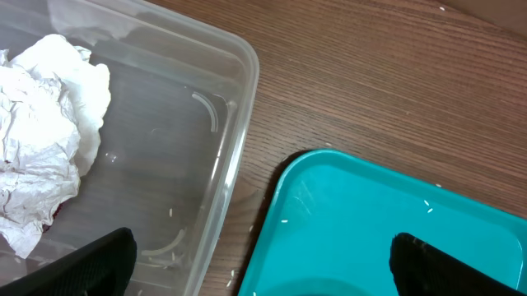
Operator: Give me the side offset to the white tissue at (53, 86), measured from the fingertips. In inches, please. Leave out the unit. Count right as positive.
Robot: -6
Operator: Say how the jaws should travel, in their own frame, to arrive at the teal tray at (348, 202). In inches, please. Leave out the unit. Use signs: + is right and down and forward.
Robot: (+3, +4, +6)
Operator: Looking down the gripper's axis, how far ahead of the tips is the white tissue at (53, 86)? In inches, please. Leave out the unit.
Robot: 4
